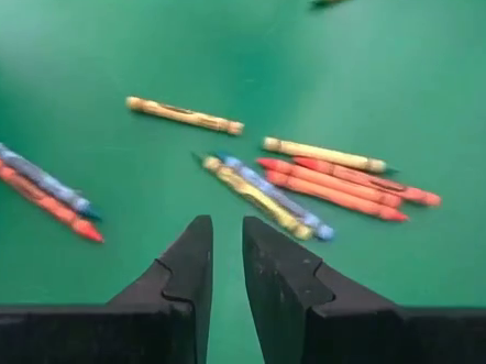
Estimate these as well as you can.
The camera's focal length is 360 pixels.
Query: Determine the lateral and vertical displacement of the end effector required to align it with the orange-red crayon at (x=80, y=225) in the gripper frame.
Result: 8 cm to the left; 5 cm down.
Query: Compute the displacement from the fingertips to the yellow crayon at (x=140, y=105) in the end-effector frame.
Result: 5 cm to the left; 1 cm up; 15 cm forward.
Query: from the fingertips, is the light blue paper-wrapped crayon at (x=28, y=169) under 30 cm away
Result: Yes.
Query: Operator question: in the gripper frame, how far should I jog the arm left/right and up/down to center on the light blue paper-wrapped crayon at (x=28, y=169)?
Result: 12 cm to the left; 2 cm down.
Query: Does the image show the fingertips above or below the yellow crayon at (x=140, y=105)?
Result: Below.
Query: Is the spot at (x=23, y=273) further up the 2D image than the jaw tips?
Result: No.
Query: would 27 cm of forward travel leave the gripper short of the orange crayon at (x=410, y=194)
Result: No.
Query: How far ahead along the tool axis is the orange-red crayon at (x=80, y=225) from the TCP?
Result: About 9 cm.
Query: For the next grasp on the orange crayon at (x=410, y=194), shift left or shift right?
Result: Right.
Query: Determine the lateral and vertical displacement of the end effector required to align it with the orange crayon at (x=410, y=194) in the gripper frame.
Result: 13 cm to the right; 4 cm down.
